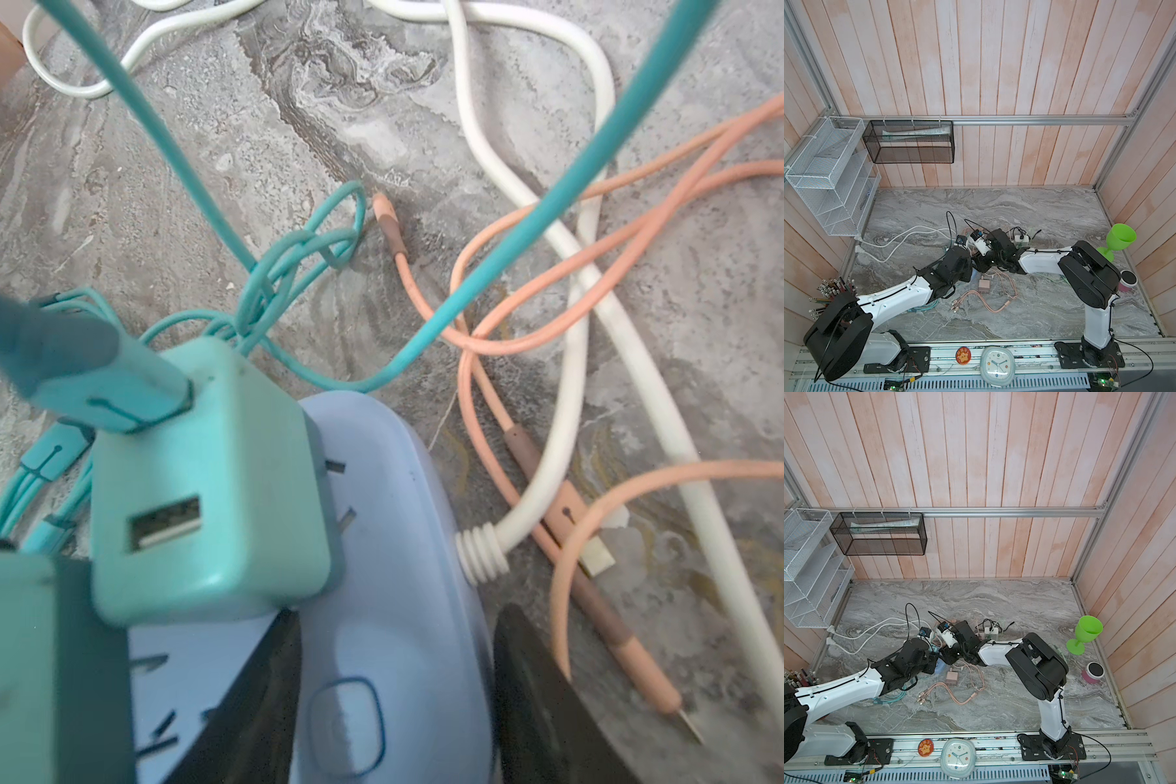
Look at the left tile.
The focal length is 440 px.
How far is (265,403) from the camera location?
0.261 ft

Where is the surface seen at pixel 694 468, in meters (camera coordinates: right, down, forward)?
(0.063, 0.015, 0.093)

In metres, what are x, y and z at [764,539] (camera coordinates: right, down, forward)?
(0.087, 0.032, 0.103)

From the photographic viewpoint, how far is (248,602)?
0.07 metres

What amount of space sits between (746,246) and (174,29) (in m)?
0.32

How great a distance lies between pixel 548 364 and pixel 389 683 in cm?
8.9

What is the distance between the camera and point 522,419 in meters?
0.13

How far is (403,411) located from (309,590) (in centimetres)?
7.1

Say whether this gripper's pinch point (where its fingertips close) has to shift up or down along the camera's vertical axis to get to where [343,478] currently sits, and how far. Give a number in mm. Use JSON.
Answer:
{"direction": "up", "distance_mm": 29}

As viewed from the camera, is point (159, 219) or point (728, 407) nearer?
point (728, 407)

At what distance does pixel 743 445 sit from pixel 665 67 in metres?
0.10

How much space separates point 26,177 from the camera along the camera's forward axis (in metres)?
0.27

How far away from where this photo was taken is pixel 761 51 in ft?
0.46

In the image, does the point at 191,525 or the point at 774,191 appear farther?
the point at 774,191

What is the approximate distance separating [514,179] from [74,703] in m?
0.17

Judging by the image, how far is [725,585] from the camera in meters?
0.10

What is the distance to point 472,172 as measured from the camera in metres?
0.16

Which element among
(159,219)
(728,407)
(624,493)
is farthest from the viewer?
(159,219)

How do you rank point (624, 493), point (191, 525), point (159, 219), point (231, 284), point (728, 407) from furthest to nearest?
point (159, 219) → point (231, 284) → point (728, 407) → point (624, 493) → point (191, 525)

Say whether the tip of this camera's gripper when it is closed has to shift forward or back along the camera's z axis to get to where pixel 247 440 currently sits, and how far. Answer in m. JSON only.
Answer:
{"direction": "back", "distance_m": 0.026}

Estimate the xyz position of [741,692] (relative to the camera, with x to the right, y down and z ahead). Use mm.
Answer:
(75, 60, 96)

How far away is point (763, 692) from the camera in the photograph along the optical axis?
0.10 m

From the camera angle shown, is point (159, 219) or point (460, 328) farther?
point (159, 219)

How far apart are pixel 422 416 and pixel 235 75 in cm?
21.4

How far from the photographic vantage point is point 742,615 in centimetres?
9.9

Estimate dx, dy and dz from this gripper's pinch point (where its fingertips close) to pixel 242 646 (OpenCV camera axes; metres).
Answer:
(-0.030, 0.003, 0.000)

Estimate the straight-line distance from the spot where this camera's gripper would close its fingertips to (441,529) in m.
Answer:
0.02
